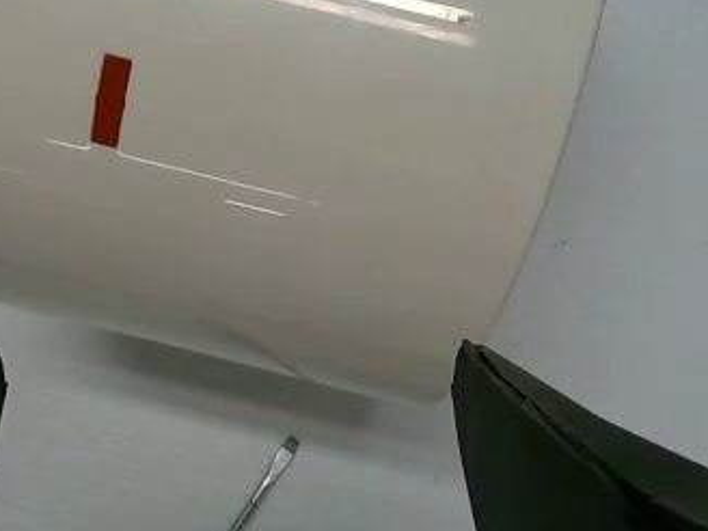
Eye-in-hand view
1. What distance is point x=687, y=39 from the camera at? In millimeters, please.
461 mm
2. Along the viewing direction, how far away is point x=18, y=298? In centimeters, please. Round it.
25 cm
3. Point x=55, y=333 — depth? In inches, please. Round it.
17 in
